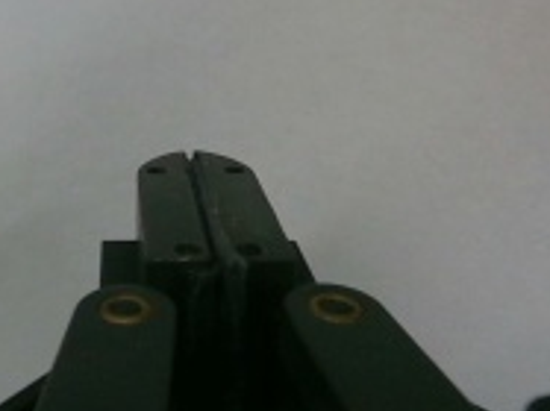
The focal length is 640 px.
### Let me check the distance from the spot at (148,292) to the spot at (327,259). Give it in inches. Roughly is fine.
roughly 3 in

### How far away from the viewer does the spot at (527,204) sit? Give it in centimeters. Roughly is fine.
16 cm from the camera.

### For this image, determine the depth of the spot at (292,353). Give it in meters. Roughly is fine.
Around 0.07 m.

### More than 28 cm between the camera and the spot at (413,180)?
no

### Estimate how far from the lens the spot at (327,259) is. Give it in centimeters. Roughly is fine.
Looks like 15 cm.

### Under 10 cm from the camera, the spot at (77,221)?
no

